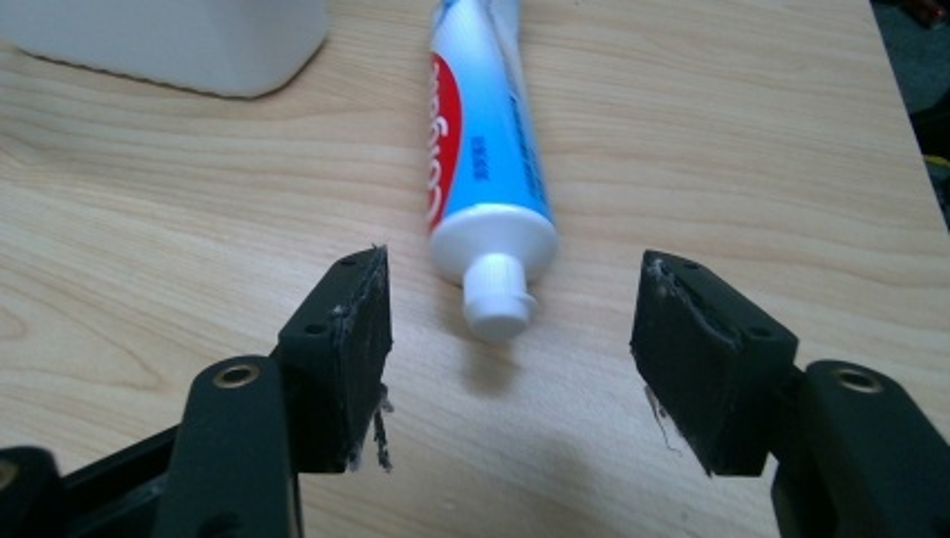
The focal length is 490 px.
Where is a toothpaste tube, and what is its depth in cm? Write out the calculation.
Position in the image: (494, 234)
Edges: (431, 170), (541, 170)
Size in the image = 541 - 431 = 110 px
Physical size: about 3.2 cm
Depth = focal length * physical size / size in the image = 490 * 3.2 / 110 = 14.3 cm
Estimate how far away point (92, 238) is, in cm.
16.6
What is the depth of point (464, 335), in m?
0.149
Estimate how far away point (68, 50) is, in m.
0.214
